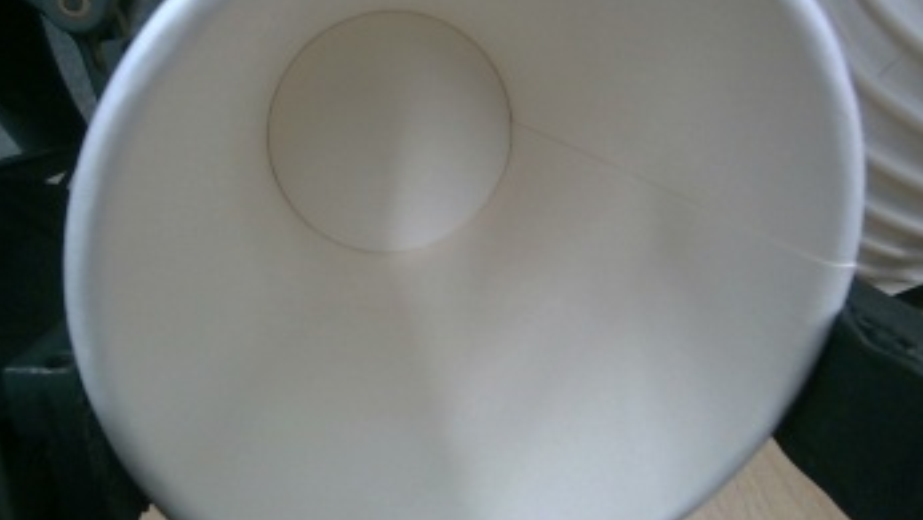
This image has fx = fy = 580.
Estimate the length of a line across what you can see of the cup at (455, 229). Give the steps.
True size ≈ 8.4 cm
Edge pixels: (68, 229), (857, 229)
Apparent size = 857 - 68 = 789 px
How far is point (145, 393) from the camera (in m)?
0.061
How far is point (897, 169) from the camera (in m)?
0.113
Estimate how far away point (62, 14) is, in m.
0.106
